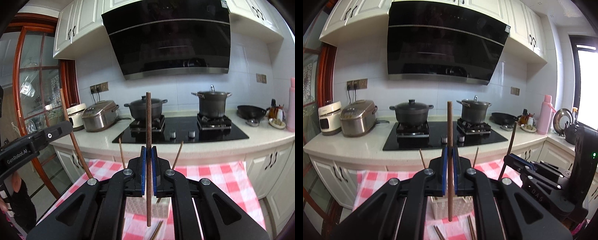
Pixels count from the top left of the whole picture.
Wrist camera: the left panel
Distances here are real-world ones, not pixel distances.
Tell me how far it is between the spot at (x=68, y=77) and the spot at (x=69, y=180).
About 150.5 cm.

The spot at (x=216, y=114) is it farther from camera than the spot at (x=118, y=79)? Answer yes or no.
No.

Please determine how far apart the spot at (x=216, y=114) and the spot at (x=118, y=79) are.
About 91.8 cm.

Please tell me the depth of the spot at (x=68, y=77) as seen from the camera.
About 111.3 cm.

